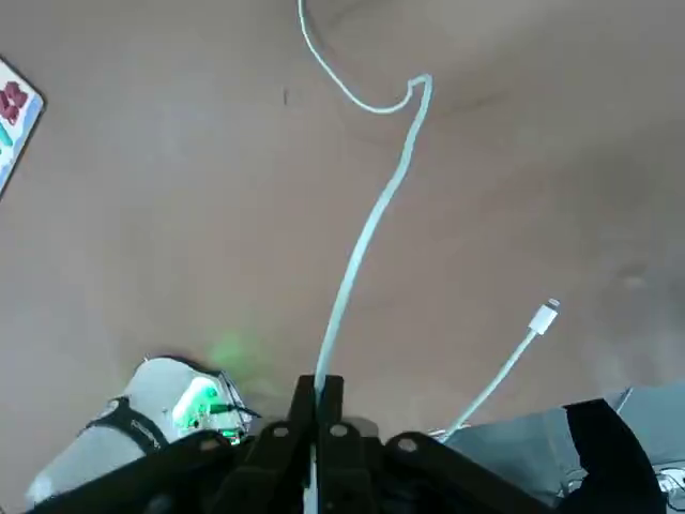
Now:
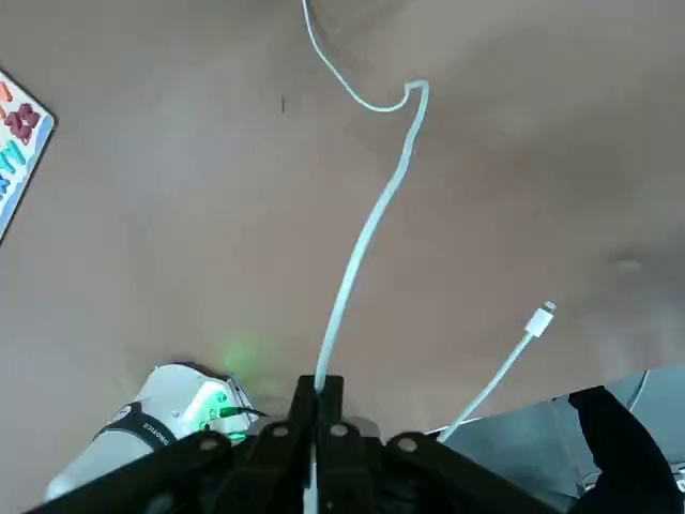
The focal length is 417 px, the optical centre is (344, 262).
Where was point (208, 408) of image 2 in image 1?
[197, 404]
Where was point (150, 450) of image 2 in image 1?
[139, 448]
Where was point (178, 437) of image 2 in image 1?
[166, 434]
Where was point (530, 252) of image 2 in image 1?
[534, 259]
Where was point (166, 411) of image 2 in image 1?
[154, 407]
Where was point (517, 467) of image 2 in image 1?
[504, 463]
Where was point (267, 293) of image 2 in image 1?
[261, 290]
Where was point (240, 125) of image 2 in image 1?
[239, 116]
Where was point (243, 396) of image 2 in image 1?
[234, 393]
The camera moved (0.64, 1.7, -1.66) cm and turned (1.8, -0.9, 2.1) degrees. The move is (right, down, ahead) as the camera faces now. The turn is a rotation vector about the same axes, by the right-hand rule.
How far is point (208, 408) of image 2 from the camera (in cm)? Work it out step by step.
In image 1: (197, 404)
Lens distortion: small
With the camera's turn undone = (197, 404) rotated by (-1.8, 0.9, -2.1) degrees = (208, 423)
Disparity in y = 423 - 408 = 15 px
Pixels from centre = 423 - 262 = 161 px
Depth = (focal length * move down - pixels from centre * move ahead) / disparity = (417 * 1.7 - 161 * (-1.66)) / 15 = (708.9 - (-267.26)) / 15 = 976.16 / 15 = 65.1 cm
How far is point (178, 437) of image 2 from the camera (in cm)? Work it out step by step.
In image 1: (166, 434)
Lens distortion: small
With the camera's turn undone = (166, 434) rotated by (-1.8, 0.9, -2.1) degrees = (178, 455)
Disparity in y = 455 - 437 = 18 px
Pixels from centre = 455 - 262 = 193 px
Depth = (focal length * move down - pixels from centre * move ahead) / disparity = (417 * 1.7 - 193 * (-1.66)) / 18 = (708.9 - (-320.38)) / 18 = 1029.28 / 18 = 57.2 cm
